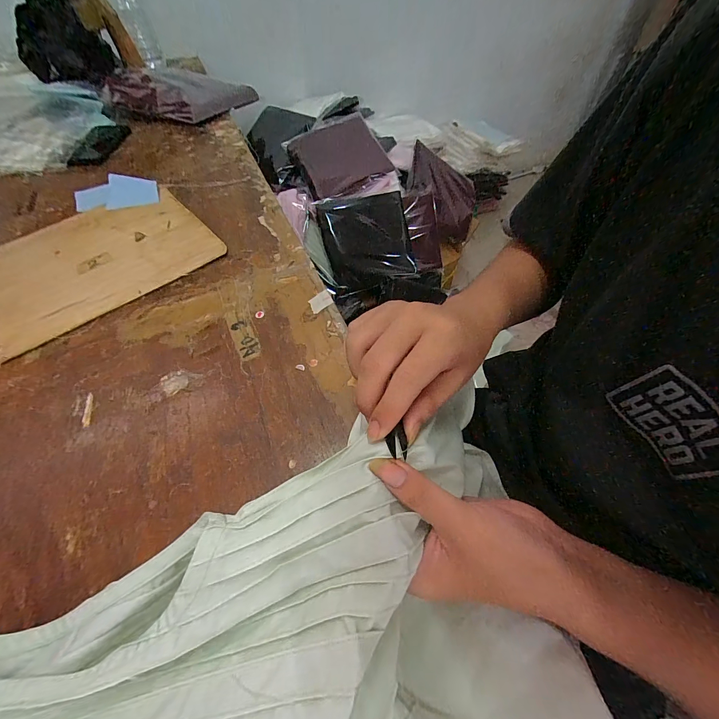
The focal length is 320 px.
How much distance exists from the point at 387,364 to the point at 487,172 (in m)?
1.655

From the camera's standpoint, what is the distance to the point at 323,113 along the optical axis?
103.7 cm

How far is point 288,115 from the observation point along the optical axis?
101.9 cm

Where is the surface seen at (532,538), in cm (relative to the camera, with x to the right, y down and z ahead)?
(9.3, 9.7, 17.2)

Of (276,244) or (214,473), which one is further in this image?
(276,244)

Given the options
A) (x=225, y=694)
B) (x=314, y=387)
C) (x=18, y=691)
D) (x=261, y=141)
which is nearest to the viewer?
(x=225, y=694)

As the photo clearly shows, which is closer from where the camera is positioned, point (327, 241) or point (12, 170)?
point (12, 170)

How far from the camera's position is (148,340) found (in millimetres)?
361

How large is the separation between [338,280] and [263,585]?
868 millimetres

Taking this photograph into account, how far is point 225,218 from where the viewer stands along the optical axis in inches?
19.18

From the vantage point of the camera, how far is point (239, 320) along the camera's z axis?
0.373 m

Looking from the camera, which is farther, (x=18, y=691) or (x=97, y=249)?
(x=97, y=249)

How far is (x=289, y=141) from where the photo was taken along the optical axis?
1.003m

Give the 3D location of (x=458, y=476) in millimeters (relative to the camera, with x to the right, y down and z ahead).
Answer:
(67, 79, 215)

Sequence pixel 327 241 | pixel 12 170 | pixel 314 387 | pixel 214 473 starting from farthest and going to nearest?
1. pixel 327 241
2. pixel 12 170
3. pixel 314 387
4. pixel 214 473

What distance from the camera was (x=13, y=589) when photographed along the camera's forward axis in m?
0.230

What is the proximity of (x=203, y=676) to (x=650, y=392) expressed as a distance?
1.068 feet

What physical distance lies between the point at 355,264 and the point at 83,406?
0.791m

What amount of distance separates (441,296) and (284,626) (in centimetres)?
105.3

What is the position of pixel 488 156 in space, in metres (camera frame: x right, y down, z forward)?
(0.576, -0.909, 1.422)

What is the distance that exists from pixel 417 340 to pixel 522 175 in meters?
1.903

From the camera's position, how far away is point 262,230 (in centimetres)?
47.1

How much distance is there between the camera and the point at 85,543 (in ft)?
0.811
